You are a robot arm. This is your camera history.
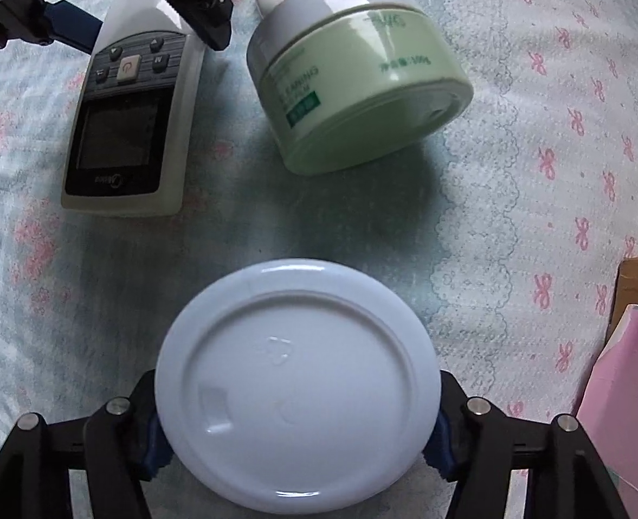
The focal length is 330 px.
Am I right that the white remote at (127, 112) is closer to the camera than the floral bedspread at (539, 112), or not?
yes
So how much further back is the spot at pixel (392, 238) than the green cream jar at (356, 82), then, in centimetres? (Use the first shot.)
5.5 cm
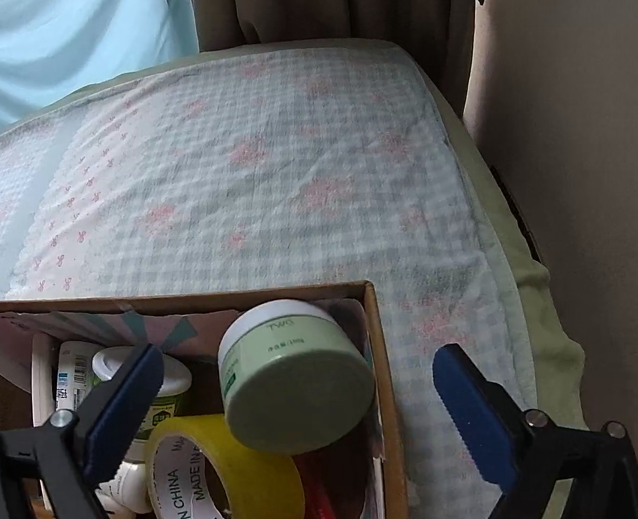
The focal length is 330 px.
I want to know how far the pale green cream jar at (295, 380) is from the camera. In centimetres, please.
12.3 cm
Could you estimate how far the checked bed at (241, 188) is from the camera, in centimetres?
32.5 cm
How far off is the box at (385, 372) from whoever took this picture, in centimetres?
13.8 cm
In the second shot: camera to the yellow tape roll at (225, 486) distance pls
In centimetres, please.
11.7 cm
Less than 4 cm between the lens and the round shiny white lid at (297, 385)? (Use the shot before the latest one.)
no
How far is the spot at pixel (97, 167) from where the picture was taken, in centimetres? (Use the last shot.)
37.0 cm
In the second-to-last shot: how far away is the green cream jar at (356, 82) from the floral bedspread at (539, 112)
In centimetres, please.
11.9 cm
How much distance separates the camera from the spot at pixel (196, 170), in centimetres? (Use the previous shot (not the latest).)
12.9 cm
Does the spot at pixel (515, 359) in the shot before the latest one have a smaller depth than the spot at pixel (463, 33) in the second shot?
yes
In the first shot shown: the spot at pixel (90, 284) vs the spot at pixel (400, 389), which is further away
the spot at pixel (90, 284)
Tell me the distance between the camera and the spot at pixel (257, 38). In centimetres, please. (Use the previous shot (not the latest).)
8.4 cm
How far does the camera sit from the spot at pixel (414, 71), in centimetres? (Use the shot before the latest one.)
7.3 cm
